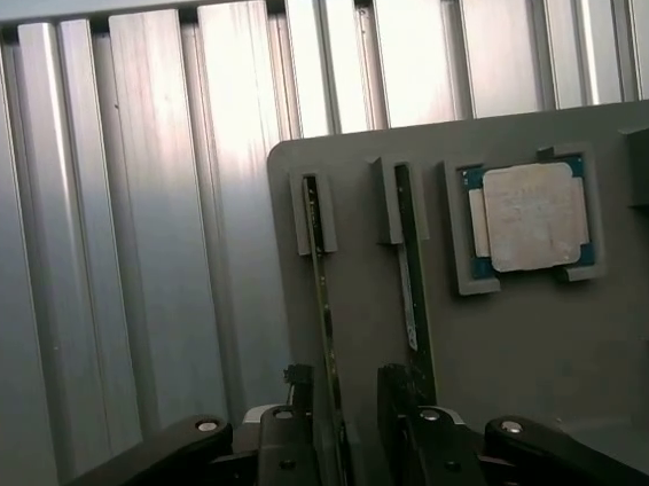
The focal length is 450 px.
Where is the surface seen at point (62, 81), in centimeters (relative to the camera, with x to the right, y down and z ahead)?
(-11.9, -7.3, 19.9)

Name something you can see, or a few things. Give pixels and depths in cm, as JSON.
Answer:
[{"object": "grey holder", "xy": [522, 345], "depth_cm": 20.3}]

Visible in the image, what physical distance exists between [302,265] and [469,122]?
0.322 feet

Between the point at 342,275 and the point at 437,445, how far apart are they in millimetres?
111

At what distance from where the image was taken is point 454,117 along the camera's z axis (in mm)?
207

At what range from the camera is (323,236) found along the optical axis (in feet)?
0.574

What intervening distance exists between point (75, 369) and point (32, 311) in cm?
3.2

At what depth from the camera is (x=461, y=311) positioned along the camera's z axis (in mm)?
201

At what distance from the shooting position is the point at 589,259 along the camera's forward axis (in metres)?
0.192

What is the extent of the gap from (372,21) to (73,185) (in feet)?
0.510

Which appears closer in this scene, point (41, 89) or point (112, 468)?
point (112, 468)

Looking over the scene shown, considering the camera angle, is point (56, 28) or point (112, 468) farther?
point (56, 28)

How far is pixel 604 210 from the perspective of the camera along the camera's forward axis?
204 mm

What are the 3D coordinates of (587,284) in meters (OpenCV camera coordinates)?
(0.118, 0.019, 0.204)

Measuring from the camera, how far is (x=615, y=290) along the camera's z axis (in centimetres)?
20.5

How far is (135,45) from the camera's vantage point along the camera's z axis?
200mm

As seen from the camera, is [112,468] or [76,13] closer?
[112,468]

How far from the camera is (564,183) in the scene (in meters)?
0.188
